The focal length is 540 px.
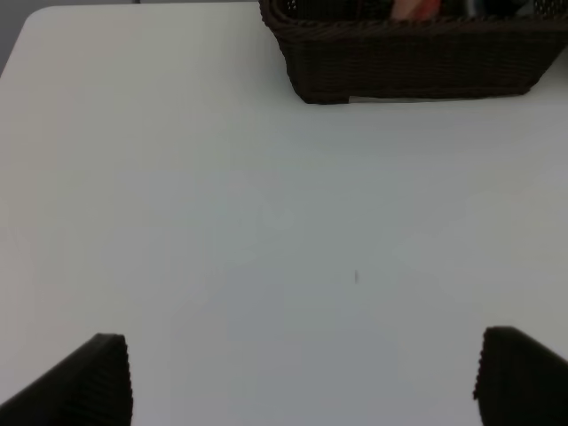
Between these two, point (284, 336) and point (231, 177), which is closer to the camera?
point (284, 336)

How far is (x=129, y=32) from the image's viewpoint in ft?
2.008

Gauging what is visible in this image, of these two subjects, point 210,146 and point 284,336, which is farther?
point 210,146

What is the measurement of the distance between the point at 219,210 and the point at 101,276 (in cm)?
11.0

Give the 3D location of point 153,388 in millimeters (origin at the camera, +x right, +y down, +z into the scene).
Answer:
(-90, 125, 383)

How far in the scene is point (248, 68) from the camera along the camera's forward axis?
0.576 m

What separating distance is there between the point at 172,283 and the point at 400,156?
0.236m

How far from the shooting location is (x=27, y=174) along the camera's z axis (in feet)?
1.629

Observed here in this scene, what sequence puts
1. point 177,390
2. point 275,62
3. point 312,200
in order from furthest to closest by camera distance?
point 275,62, point 312,200, point 177,390

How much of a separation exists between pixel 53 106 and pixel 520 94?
46.5cm

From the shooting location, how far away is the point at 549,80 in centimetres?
55.8

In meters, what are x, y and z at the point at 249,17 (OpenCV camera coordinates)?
(-0.037, -0.224, 0.625)

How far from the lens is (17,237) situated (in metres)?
0.458

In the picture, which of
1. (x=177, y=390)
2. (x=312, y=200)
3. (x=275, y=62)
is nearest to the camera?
(x=177, y=390)

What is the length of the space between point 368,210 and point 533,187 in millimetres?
149

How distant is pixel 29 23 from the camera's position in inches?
24.66

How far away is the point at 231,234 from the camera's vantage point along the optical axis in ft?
1.496

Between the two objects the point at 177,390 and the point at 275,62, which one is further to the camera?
the point at 275,62

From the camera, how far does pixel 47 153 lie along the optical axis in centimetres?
51.1

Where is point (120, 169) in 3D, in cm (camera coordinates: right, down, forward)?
(-14.9, -3.8, 49.9)

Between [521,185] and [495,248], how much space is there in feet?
0.247

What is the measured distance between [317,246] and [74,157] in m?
0.244

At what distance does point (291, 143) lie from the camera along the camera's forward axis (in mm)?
514
